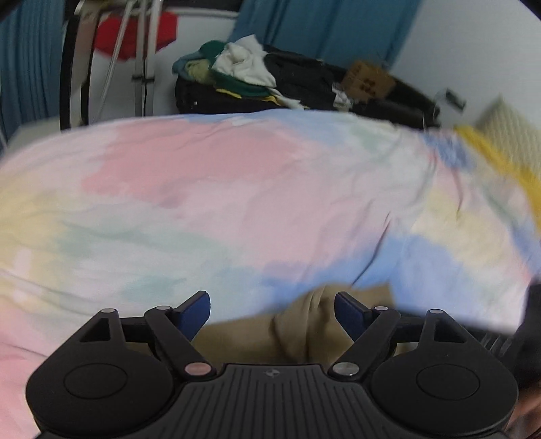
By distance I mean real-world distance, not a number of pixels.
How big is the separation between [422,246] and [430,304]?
12.7 cm

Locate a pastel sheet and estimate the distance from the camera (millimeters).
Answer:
(237, 189), 366 millimeters

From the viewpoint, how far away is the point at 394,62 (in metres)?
1.586

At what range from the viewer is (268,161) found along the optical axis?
1.416ft

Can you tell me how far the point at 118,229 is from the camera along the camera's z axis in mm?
267

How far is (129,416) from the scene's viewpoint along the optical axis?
41 mm

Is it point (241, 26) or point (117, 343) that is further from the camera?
point (241, 26)

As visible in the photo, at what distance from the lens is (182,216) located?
1.001 ft

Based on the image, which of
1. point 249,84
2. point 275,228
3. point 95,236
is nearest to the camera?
point 95,236

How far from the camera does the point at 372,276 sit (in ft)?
1.059

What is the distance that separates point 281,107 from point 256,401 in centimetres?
123.9

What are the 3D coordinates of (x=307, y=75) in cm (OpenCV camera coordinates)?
(17.3, -81.1, 111.6)

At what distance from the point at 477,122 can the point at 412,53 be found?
78.0cm

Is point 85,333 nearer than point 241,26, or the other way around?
point 85,333

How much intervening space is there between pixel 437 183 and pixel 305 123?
0.426m

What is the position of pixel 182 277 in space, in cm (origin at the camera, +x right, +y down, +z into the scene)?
(-9.6, 4.6, 25.4)

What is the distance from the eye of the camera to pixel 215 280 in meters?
0.263

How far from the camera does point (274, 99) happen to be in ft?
3.576
